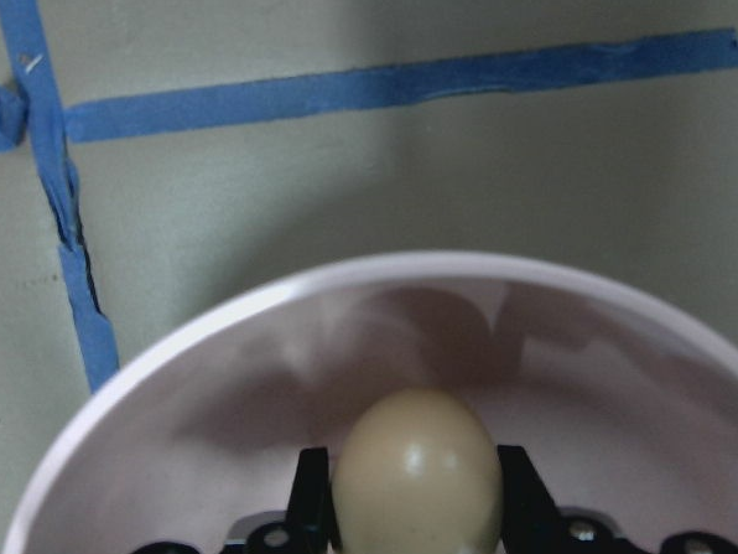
What depth would a depth sensor at the camera report for pixel (362,109) (cm)?
Answer: Around 13.9 cm
Say how far pixel (112,5) is from the tan egg at (420,475). Measure in cm.
Answer: Around 12.7 cm
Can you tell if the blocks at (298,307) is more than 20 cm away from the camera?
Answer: No blocks visible
How far is the bowl at (151,386) from me, looking through this camera (cm)?
Answer: Around 13.1 cm
